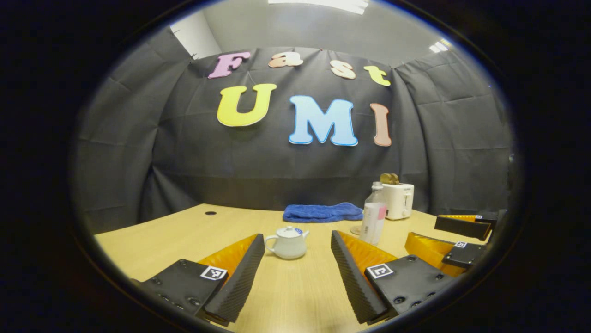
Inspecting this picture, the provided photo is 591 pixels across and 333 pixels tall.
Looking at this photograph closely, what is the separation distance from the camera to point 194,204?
0.721 meters

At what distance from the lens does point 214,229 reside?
1.401 ft

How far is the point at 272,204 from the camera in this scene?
29.09 inches

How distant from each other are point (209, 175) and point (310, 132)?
1.996 feet

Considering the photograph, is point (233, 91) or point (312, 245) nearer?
point (312, 245)

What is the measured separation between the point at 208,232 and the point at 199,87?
103.1 centimetres

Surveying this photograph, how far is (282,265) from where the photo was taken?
0.269 m

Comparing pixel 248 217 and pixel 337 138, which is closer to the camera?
pixel 248 217

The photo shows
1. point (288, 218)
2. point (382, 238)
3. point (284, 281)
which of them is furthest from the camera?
point (288, 218)

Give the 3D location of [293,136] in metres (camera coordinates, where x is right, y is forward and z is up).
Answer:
(-0.009, 0.731, 0.197)

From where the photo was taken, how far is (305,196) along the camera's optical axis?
74.2 cm

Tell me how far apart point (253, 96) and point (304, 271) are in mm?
913

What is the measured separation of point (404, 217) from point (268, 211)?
66.1cm

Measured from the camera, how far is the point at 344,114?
0.737 m

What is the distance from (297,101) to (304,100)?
0.127ft

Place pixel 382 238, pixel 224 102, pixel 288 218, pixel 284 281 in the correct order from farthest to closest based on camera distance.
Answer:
pixel 224 102
pixel 288 218
pixel 382 238
pixel 284 281

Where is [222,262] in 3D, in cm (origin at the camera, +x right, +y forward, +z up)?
(-5.3, 7.8, -7.7)

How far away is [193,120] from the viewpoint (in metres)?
0.700

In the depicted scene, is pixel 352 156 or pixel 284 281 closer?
pixel 284 281

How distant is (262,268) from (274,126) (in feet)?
2.278

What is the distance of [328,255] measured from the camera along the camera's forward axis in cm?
30.9

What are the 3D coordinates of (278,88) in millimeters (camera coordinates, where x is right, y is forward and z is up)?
(-97, 735, 545)

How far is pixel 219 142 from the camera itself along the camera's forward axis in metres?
0.714
